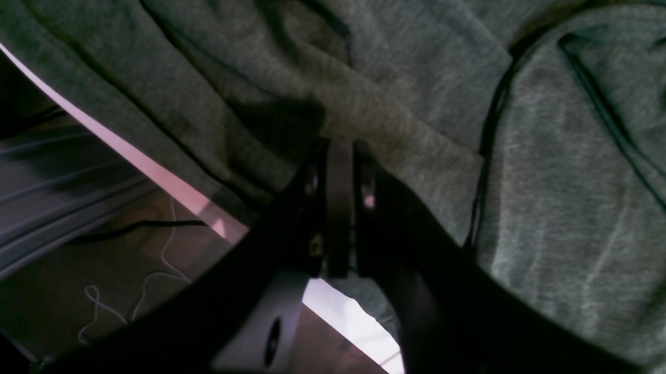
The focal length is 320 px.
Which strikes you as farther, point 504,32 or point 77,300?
point 77,300

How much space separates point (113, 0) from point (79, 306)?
1380 mm

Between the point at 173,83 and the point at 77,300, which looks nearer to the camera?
the point at 173,83

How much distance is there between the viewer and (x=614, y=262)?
0.132 meters

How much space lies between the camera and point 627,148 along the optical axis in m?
0.128

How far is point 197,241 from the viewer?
1.010 metres

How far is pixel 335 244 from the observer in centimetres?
9.3

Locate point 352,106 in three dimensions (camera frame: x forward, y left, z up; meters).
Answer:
(0.135, -0.009, 0.034)

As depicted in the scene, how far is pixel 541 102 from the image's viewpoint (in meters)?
0.127

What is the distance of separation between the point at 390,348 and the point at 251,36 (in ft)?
0.567

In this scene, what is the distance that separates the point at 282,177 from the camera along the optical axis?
0.479 ft

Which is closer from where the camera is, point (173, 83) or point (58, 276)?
point (173, 83)

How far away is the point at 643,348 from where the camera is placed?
0.145 meters

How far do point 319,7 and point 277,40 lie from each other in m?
0.022

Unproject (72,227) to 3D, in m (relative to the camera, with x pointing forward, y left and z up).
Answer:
(0.232, 0.185, -0.029)

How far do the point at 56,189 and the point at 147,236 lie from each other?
3.039ft

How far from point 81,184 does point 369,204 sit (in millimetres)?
226

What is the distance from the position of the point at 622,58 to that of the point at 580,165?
1.73 inches

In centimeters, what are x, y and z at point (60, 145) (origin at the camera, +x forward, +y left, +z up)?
(22.3, 18.6, 2.8)

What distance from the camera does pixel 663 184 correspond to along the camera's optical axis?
129 millimetres

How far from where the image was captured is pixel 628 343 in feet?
0.455
